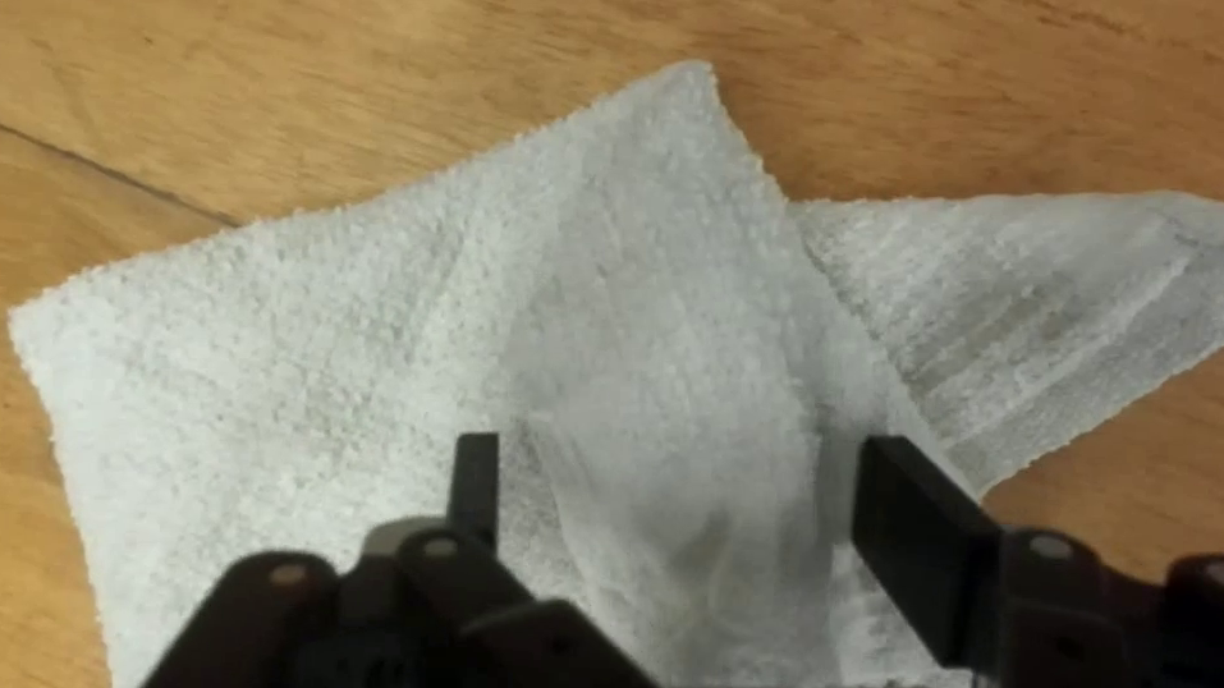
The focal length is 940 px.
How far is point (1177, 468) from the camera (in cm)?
18.2
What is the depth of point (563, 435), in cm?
18.5
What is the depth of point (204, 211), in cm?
20.8
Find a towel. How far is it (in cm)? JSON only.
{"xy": [585, 297], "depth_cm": 17.9}
